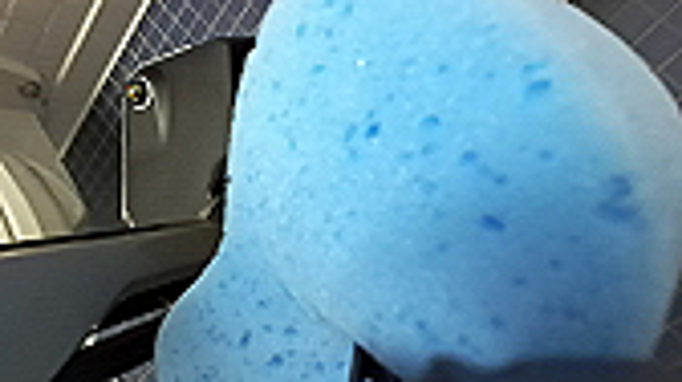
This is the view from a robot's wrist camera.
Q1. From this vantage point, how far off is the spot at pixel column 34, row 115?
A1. 0.881 m

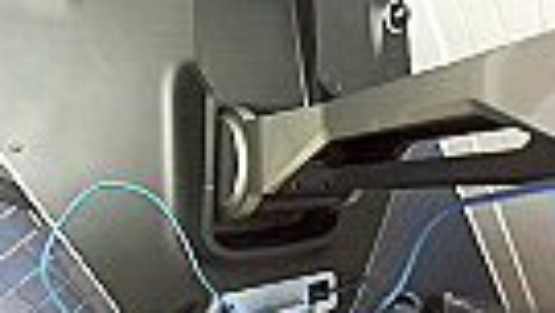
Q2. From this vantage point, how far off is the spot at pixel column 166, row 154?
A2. 0.398 m

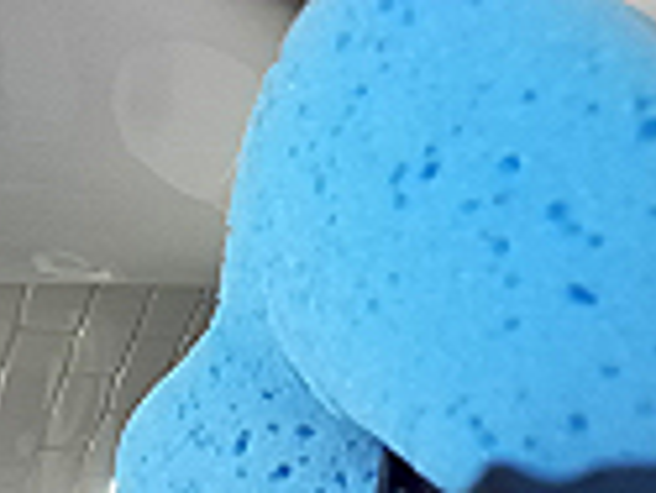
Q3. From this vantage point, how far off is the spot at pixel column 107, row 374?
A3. 0.773 m

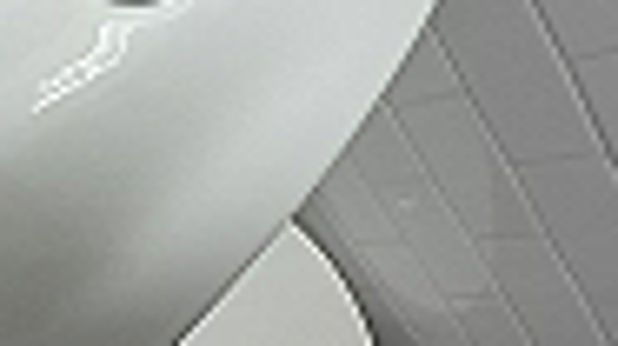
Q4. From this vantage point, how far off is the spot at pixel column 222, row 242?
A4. 0.195 m

